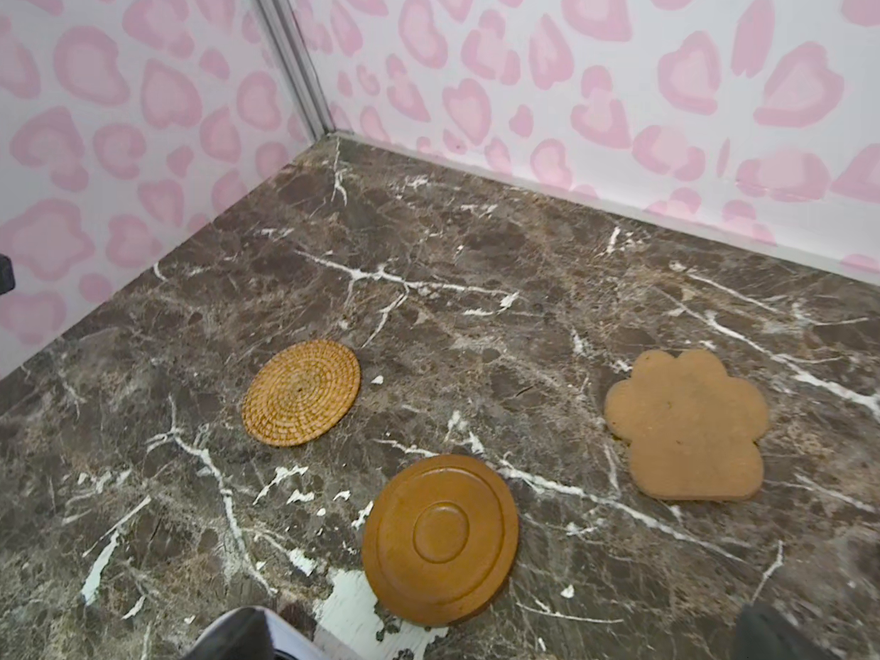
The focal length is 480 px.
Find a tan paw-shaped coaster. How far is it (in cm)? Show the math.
Location: (690, 415)
Edge pixels: (609, 426), (768, 424)
Apparent span = √((768 - 609)² + (426 - 424)²) = 159 px
True span ≈ 11.4 cm
Distance = focal length · true span / apparent span = 480 · 11.4 / 159 = 34.4 cm
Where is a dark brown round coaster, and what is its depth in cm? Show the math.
Location: (439, 545)
Edge pixels: (371, 513), (511, 565)
Apparent span = √((511 - 371)² + (565 - 513)²) = 149 px
True span ≈ 10.6 cm
Distance = focal length · true span / apparent span = 480 · 10.6 / 149 = 34.1 cm
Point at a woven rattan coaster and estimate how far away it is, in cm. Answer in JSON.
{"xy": [306, 386], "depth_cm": 43.0}
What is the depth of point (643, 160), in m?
0.507
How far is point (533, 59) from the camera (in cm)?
50.3
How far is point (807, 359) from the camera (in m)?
0.384
